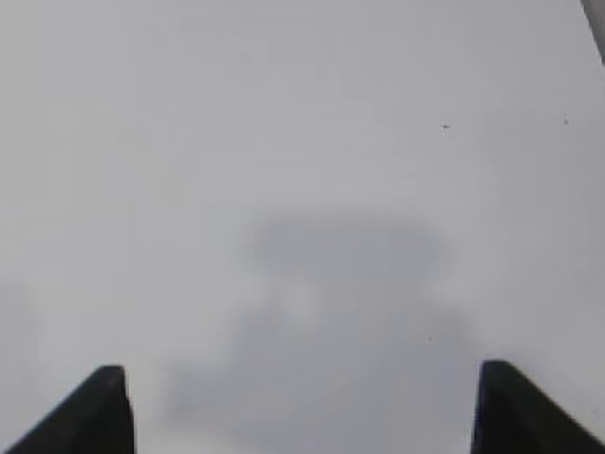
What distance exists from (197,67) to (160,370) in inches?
8.12

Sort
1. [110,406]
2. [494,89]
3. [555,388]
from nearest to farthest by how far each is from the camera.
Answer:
[110,406] → [555,388] → [494,89]

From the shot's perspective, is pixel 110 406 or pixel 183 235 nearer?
pixel 110 406

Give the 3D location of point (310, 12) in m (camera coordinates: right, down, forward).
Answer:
(0.005, -0.143, 0.533)

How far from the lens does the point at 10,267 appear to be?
394 mm

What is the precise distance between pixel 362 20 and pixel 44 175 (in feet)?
0.76

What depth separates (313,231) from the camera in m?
0.42

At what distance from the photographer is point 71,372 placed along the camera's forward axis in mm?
364

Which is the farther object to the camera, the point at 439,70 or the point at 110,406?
the point at 439,70

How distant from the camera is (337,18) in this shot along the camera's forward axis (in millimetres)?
531

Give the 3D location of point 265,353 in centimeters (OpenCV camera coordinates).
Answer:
(-1.8, 6.1, 37.9)

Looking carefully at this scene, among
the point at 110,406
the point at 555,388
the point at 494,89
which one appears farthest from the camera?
the point at 494,89

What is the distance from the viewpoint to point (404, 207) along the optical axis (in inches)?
17.33

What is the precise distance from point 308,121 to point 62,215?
5.98 inches

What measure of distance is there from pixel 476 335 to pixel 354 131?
146mm

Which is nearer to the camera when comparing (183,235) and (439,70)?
(183,235)

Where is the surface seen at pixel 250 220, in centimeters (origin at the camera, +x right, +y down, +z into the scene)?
(-2.8, -0.3, 42.5)

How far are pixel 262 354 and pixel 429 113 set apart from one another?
195mm

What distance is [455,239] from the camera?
1.410 ft

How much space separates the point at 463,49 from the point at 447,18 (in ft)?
0.10

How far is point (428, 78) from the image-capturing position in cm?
50.4

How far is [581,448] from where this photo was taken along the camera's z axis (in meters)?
0.09

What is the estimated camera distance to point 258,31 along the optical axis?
1.692ft
